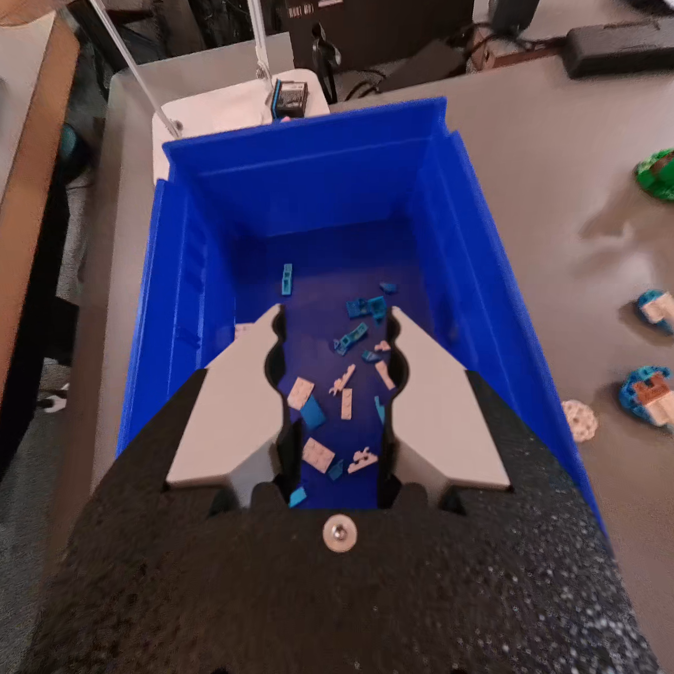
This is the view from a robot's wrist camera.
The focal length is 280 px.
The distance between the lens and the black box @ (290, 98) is 35.1 centimeters.
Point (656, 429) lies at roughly 21.4 centimeters from the camera.
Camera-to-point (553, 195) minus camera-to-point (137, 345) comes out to 13.3 centimeters.
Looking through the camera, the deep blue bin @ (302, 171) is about 24.0 centimeters away.
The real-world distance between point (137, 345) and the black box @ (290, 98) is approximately 36.1 centimeters.
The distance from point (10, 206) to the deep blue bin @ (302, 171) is 26.0 centimeters.
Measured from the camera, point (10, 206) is 24.9 centimeters away.
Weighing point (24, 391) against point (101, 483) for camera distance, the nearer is point (101, 483).
